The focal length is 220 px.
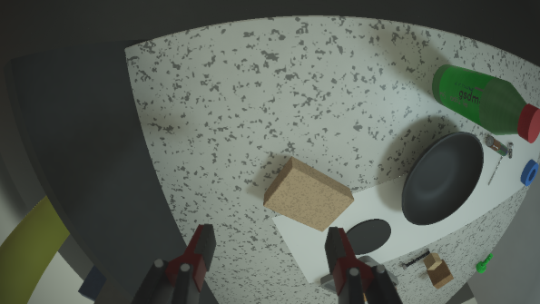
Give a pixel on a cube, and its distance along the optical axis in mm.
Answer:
(432,261), 331 mm

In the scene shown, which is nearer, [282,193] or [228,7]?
[282,193]

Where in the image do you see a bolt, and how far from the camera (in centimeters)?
(408, 263), 34.9 centimeters

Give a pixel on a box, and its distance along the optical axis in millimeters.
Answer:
[307,195], 248 millimeters

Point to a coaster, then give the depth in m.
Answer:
(368, 235), 0.310 m

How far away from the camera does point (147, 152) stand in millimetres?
259

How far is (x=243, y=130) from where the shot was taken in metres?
0.244

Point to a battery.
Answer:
[496,145]

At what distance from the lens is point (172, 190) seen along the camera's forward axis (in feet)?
0.949

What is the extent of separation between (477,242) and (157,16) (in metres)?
1.562

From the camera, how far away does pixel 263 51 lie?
0.668 feet

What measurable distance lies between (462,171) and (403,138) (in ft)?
0.444

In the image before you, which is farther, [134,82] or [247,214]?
[247,214]

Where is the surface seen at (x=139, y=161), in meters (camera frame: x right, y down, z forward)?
(-0.163, 0.011, 0.240)

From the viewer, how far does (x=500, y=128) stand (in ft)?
0.377

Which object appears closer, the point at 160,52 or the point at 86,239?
the point at 86,239

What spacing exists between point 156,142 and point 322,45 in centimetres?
22.8

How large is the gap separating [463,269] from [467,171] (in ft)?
1.511

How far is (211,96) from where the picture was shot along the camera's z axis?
227mm

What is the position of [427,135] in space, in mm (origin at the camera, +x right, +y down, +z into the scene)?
(206, -21, 234)

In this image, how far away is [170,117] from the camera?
0.240m

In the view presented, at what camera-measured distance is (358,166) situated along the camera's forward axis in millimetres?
259

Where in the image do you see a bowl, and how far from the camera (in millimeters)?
(442, 178), 257 millimeters
